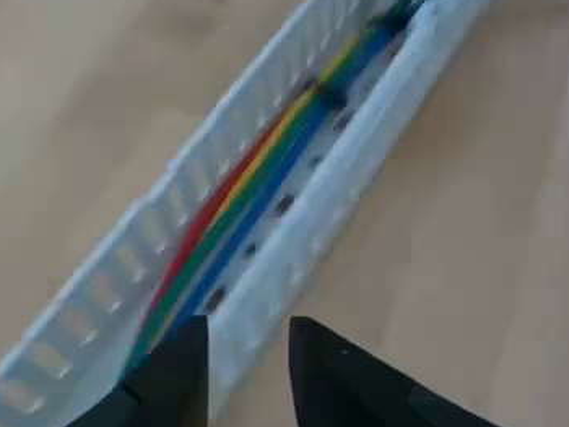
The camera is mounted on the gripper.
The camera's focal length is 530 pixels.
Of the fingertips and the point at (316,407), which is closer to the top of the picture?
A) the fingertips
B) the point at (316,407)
A)

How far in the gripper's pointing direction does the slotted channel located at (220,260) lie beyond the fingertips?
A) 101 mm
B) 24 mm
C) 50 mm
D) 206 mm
A)

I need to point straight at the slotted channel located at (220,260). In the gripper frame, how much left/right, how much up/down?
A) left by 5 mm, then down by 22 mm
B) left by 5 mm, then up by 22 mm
A)

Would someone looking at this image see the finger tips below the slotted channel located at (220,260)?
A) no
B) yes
B)

